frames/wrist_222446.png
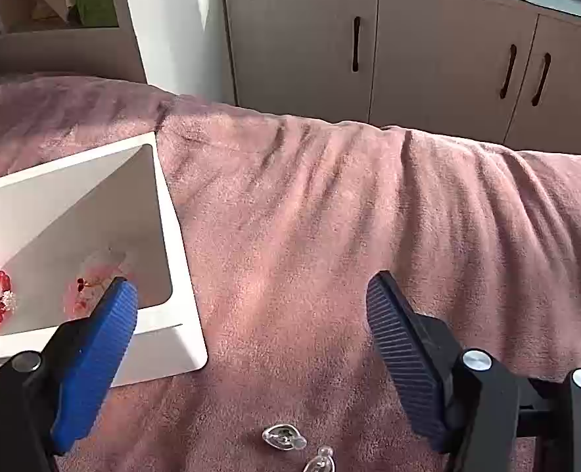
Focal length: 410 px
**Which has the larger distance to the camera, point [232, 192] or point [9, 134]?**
It would be point [9, 134].

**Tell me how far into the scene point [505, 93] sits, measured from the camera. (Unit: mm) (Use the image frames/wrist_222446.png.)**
780 millimetres, roughly.

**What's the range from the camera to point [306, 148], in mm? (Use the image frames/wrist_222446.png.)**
I'd estimate 429 millimetres.

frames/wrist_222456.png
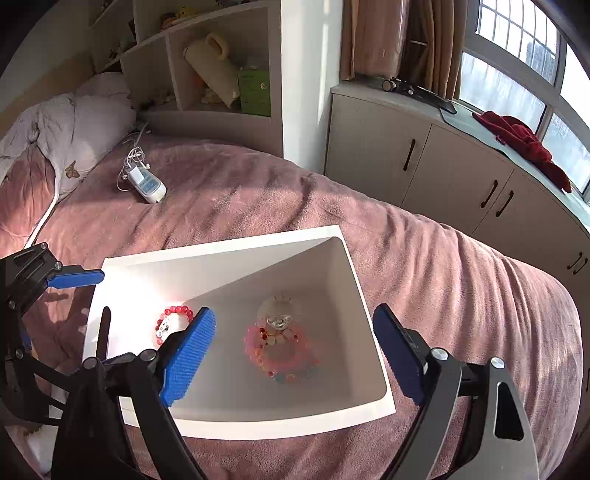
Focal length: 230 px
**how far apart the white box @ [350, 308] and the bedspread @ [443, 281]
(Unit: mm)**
Just about 180 millimetres.

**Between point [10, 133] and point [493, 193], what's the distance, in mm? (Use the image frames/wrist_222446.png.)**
Somewhere around 637 millimetres.

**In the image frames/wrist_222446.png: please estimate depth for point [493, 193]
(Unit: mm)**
Point [493, 193] sits about 369 millimetres away.

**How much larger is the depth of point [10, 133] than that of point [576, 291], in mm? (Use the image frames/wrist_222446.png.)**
Estimated 200 millimetres.

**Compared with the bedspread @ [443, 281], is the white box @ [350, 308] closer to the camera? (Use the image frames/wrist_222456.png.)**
Yes

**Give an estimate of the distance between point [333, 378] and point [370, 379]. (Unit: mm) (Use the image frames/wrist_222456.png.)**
78 millimetres

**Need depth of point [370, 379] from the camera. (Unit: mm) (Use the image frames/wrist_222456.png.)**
I'd estimate 158 millimetres.

